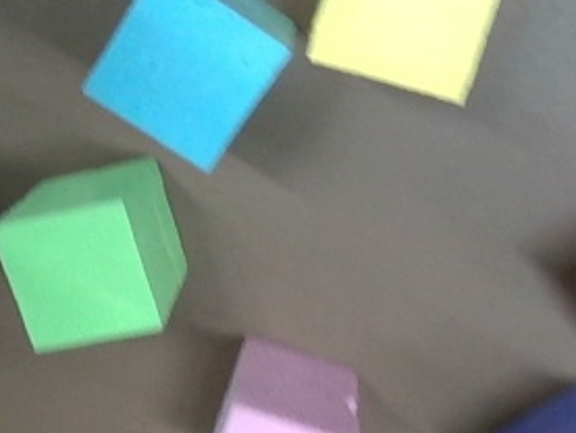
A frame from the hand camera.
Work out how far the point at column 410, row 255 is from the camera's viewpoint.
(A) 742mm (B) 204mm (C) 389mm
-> C
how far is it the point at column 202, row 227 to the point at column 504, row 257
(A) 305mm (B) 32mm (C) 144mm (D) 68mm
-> C
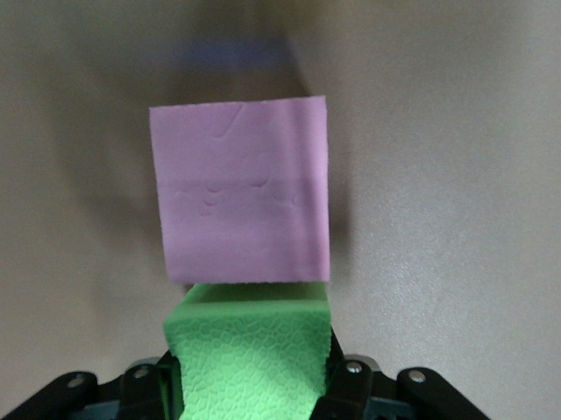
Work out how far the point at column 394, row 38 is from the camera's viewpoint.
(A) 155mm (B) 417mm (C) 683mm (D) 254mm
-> A
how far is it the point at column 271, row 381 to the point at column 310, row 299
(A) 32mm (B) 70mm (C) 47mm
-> A
